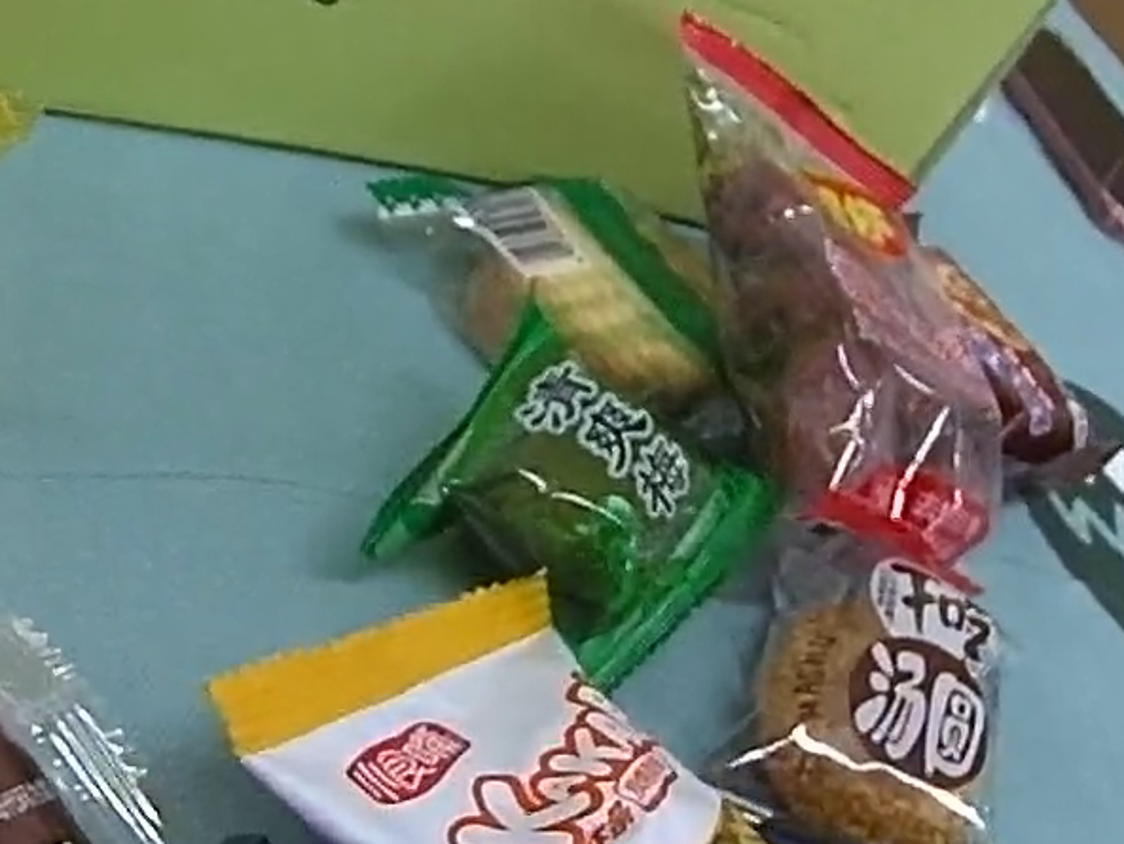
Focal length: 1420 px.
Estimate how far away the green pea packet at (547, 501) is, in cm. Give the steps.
Physical size ≈ 4.6 cm
Opposite edges: (451, 430), (692, 608)
Apparent size = √((692 - 451)² + (608 - 430)²) = 300 px
Distance = focal length · physical size / apparent size = 1420 · 4.6 / 300 = 21.8 cm
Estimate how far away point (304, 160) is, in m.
0.272
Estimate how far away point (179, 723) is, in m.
0.183
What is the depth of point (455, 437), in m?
0.205
